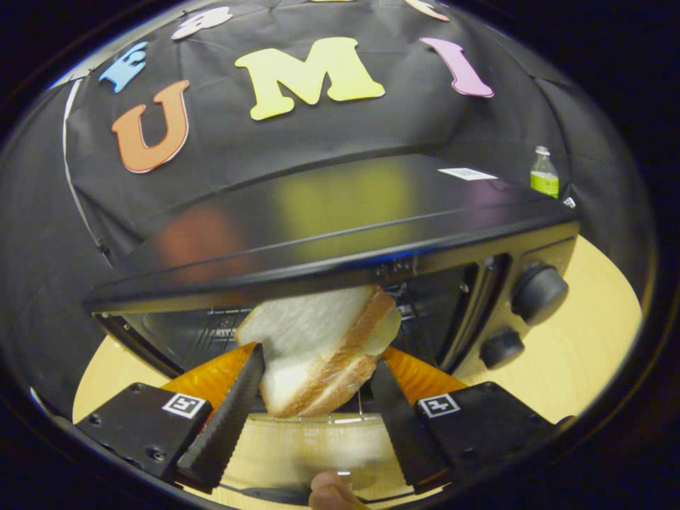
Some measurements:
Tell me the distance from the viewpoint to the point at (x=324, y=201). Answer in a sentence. The depth at the point at (x=324, y=201) is 0.158 metres.
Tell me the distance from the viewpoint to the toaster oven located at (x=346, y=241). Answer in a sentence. The depth at the toaster oven located at (x=346, y=241) is 0.100 metres.
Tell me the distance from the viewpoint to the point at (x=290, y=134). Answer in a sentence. The depth at the point at (x=290, y=134) is 0.467 metres.
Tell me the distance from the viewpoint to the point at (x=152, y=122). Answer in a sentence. The depth at the point at (x=152, y=122) is 0.380 metres.
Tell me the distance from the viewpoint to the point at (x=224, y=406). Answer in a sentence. The depth at the point at (x=224, y=406) is 0.069 metres.
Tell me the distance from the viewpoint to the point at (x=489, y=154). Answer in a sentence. The depth at the point at (x=489, y=154) is 0.502 metres.
